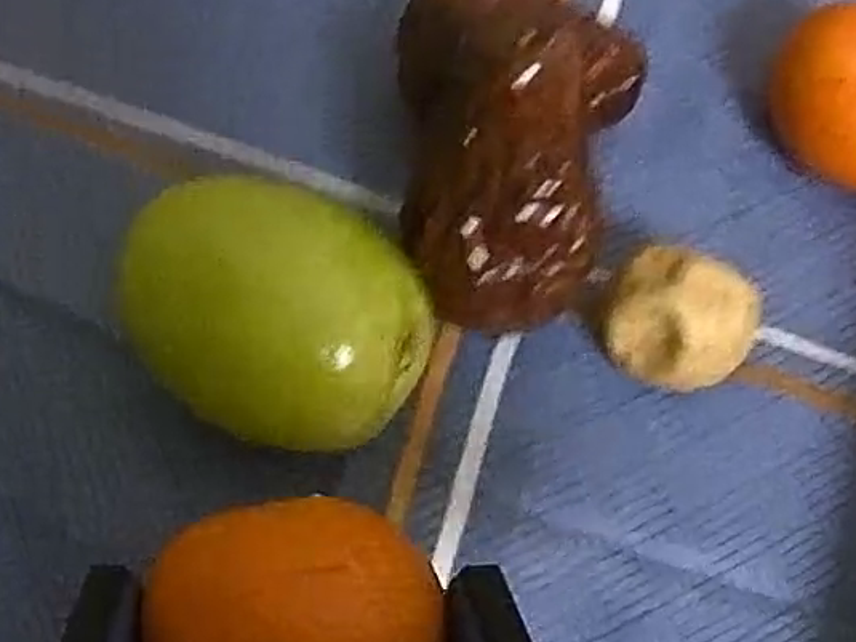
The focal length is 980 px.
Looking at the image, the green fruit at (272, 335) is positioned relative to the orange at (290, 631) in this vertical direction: up.
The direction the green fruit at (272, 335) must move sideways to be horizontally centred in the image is right.
